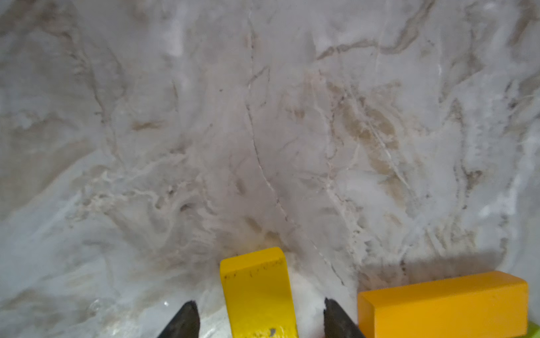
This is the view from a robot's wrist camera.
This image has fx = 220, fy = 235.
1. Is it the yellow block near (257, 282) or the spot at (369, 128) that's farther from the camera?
the spot at (369, 128)
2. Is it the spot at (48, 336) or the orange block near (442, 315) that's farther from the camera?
the orange block near (442, 315)
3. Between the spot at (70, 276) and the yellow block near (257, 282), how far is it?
8.6 cm
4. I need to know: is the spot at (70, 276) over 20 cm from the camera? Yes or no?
no
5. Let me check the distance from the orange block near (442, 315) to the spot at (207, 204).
13.3 cm
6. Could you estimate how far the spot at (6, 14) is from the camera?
9.4 cm
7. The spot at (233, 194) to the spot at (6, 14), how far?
11.8 cm
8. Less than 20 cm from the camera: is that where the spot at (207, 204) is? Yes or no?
yes
